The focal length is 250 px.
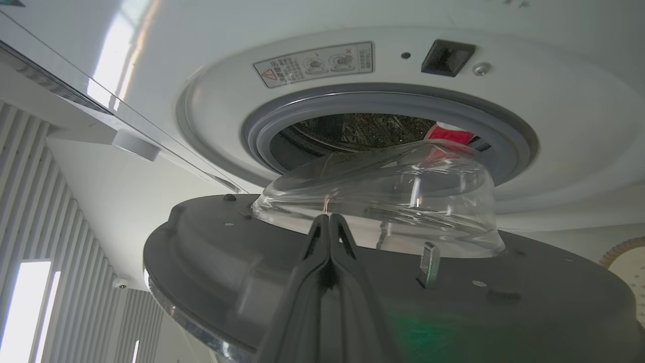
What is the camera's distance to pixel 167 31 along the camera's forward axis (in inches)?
5.19

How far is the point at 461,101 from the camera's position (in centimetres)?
15.1

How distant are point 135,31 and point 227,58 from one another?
0.052m

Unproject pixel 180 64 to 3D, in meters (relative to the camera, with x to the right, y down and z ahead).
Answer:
(-0.092, -0.077, 0.161)

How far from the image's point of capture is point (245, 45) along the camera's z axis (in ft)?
0.443

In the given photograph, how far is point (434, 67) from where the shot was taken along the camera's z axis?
131 mm

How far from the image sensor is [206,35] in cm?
13.1

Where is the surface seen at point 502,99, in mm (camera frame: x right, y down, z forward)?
(109, -49, 143)

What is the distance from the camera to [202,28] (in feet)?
0.414

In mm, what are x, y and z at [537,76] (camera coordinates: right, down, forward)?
(114, -54, 123)

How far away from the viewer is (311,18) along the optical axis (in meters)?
0.113

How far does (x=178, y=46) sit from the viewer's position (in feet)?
0.471

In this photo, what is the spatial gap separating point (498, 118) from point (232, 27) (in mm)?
170

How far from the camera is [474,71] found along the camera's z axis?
0.419ft
